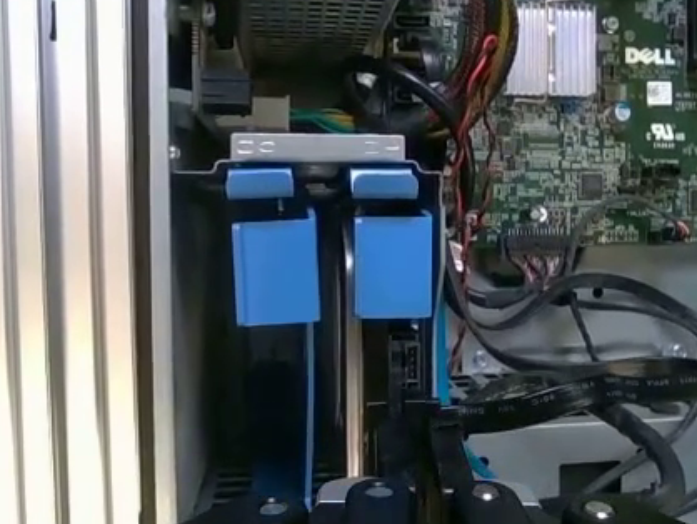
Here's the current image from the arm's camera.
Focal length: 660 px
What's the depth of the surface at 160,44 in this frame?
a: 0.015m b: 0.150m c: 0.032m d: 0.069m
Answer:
b: 0.150m
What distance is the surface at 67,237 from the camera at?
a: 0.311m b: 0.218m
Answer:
a: 0.311m
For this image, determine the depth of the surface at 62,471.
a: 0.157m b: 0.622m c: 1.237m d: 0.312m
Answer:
d: 0.312m
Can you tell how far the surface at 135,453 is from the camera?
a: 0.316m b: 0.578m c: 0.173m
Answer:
a: 0.316m
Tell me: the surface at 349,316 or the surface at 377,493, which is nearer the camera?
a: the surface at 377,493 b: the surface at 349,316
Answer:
a: the surface at 377,493
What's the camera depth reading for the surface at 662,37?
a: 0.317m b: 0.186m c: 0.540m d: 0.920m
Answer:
a: 0.317m
